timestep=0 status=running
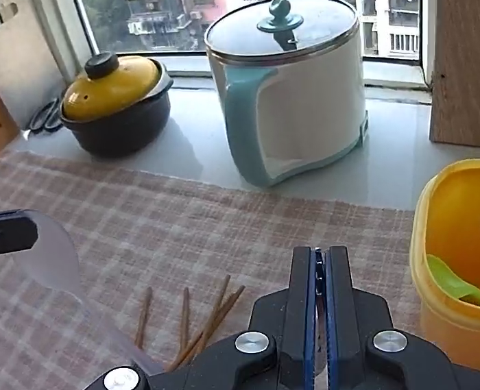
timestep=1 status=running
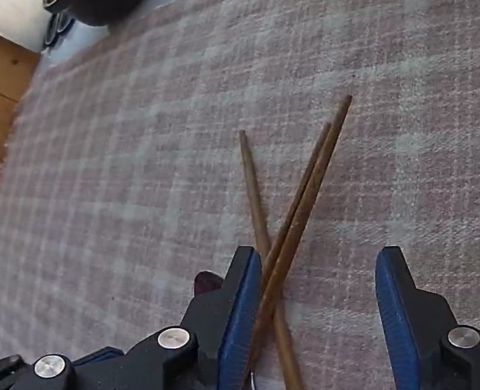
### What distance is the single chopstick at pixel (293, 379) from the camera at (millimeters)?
I'd estimate 178mm.

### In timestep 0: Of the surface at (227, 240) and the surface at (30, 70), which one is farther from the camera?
The surface at (30, 70), by depth.

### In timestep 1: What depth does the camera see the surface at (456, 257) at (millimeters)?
That's 147mm.

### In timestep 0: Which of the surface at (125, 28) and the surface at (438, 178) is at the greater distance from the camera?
The surface at (125, 28) is further.

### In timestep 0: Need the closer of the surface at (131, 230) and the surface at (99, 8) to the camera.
It's the surface at (131, 230).

